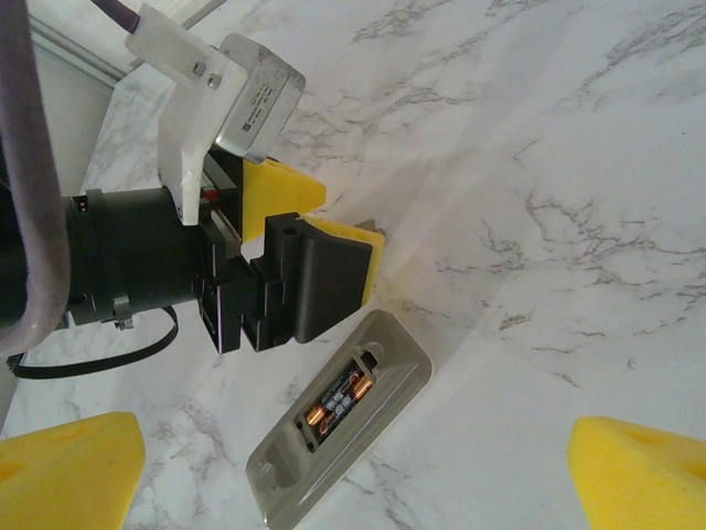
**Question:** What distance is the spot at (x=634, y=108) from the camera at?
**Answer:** 7.7 inches.

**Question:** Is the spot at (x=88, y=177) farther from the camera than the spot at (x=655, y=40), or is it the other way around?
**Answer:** The spot at (x=88, y=177).

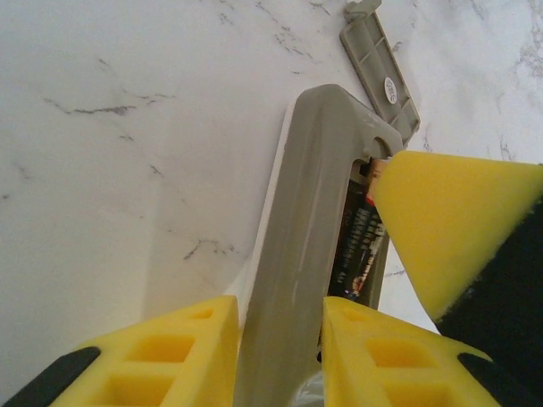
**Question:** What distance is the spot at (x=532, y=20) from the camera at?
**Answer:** 10.7 inches.

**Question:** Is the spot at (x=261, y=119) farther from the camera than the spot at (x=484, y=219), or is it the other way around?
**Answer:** The spot at (x=261, y=119).

